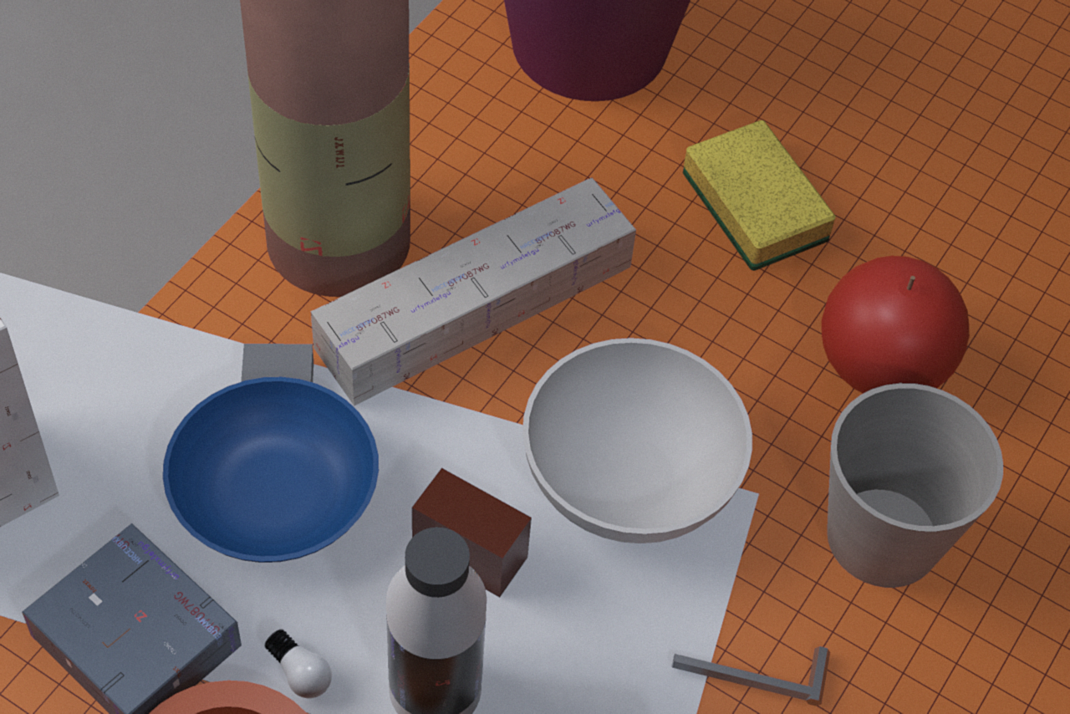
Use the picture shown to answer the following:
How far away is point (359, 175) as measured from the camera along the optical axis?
3.450 feet

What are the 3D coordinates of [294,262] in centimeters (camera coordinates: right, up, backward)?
(-14.2, 5.6, -112.2)

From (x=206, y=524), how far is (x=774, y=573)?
312 mm

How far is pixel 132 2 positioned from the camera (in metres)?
2.207

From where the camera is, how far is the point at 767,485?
108.0 centimetres

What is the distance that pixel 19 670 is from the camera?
3.262 ft

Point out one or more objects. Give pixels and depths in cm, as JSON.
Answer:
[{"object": "box", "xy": [132, 626], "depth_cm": 97.9}, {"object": "hex key", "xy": [762, 680], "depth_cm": 100.3}]

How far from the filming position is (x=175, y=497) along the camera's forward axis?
1.029 metres

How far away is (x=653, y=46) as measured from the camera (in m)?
1.201

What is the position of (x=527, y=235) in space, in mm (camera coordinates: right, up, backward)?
(-5, 72, -1124)

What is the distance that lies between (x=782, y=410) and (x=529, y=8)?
295 mm

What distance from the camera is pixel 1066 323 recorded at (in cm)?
115.5

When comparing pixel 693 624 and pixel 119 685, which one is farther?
pixel 693 624

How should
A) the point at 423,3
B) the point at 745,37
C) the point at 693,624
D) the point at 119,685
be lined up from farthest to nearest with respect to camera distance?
the point at 423,3 → the point at 745,37 → the point at 693,624 → the point at 119,685

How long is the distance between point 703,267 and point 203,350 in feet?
1.006

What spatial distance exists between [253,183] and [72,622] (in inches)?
44.71

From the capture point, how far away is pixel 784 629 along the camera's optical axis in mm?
1030

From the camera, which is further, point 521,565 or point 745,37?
point 745,37
